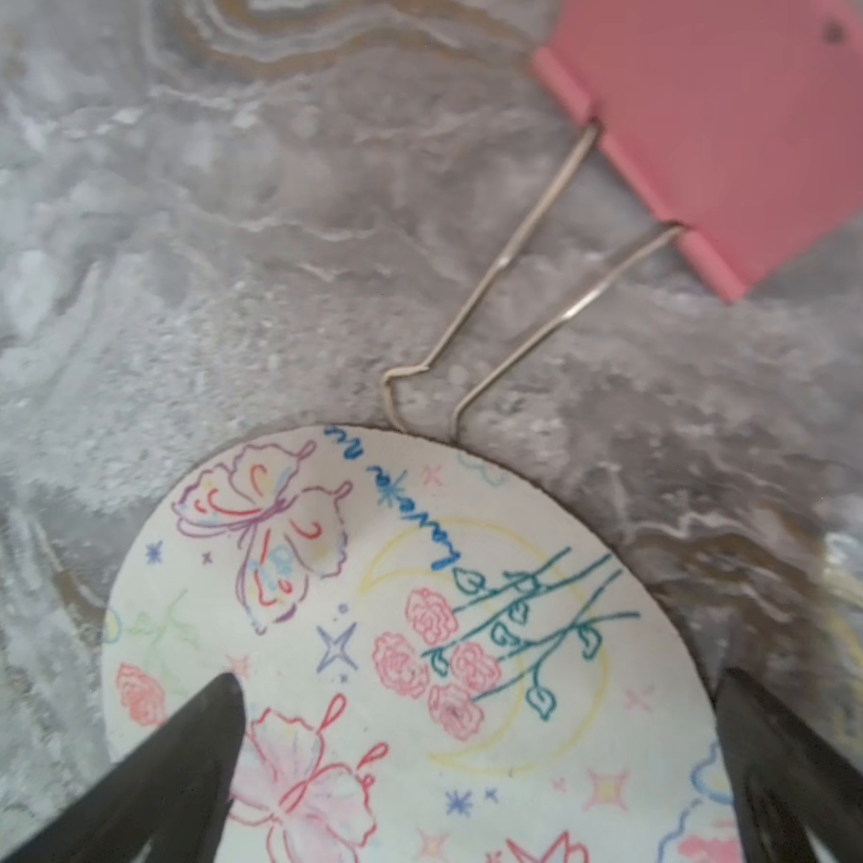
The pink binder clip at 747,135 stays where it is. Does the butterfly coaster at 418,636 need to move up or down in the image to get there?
up
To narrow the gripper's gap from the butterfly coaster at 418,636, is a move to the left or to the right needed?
left
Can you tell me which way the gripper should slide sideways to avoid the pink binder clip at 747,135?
left
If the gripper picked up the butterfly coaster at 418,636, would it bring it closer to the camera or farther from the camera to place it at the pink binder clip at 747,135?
closer
